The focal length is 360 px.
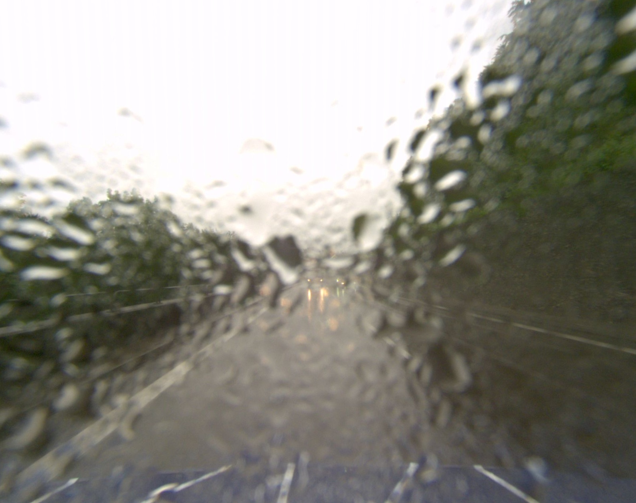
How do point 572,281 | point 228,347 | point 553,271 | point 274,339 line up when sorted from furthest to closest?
point 553,271 > point 572,281 > point 274,339 > point 228,347

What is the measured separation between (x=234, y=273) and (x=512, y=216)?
156 ft

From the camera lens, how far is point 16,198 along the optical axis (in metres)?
16.3

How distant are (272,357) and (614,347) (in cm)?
719

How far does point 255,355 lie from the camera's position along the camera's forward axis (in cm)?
746

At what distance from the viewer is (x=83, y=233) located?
26.8 meters

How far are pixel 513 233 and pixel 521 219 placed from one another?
609mm

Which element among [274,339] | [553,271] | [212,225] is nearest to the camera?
[274,339]

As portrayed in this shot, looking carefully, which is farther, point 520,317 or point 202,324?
point 520,317

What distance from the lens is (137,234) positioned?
95.4ft

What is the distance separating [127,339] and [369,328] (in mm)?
6816

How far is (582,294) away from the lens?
1046 centimetres

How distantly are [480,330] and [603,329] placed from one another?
2.70 meters

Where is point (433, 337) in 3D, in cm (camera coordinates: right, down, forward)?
(286, 221, 929)

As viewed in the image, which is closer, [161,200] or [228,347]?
[228,347]

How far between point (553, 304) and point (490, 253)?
522 centimetres

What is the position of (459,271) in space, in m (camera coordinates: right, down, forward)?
(7.03, 1.11, 18.97)

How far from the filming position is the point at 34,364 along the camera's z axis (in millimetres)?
4530

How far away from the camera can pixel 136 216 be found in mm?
31966

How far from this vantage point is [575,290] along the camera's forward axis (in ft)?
35.3

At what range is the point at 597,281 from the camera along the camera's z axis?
10.1 metres

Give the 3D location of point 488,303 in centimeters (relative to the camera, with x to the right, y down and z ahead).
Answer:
(686, 220, 1532)

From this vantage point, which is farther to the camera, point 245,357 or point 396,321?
point 396,321
